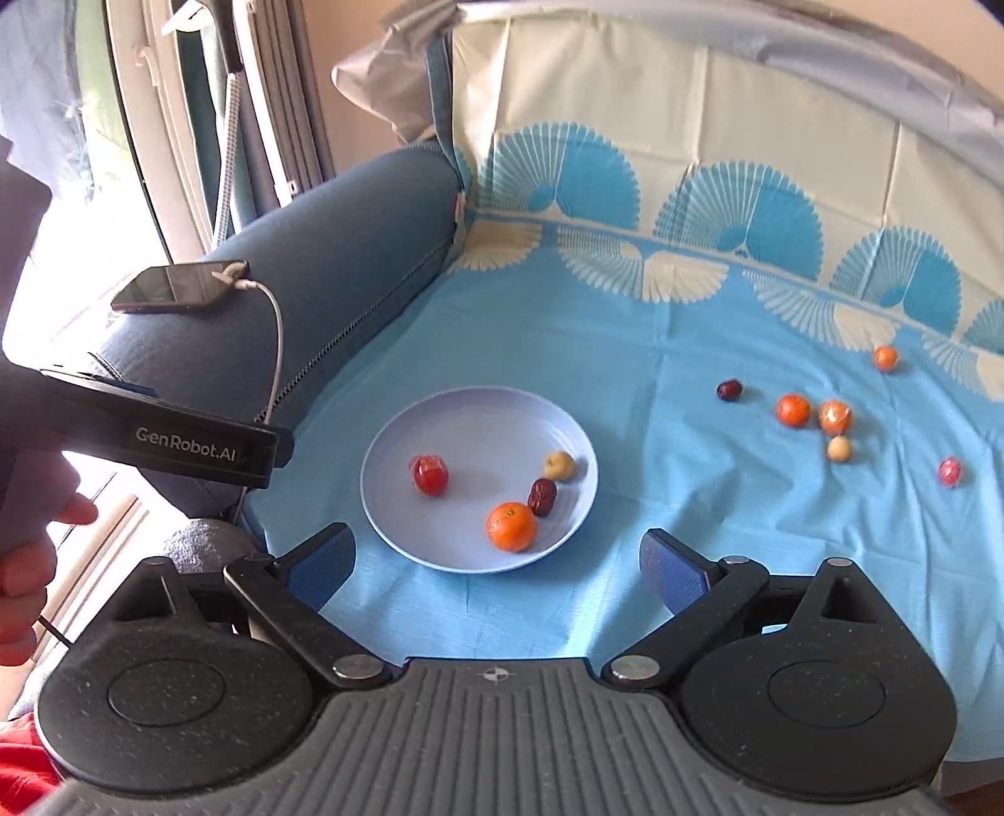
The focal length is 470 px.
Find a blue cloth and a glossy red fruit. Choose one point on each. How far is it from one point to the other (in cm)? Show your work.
Blue cloth: at (627, 351), depth ≈ 52.8 cm
Glossy red fruit: at (430, 474), depth ≈ 38.4 cm
Difference across the image ≈ 24.1 cm
Depth difference = 52.8 − 38.4 = 14.4 cm
Distance = √(difference across the image² + depth difference²) = √(24.1² + 14.4²) = 28.1 cm
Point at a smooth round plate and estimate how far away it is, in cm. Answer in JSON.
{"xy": [438, 413], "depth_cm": 44.8}
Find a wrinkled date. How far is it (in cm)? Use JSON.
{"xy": [541, 495], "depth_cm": 37.0}
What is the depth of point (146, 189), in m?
0.80
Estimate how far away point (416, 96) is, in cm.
68.1
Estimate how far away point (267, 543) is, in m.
0.35
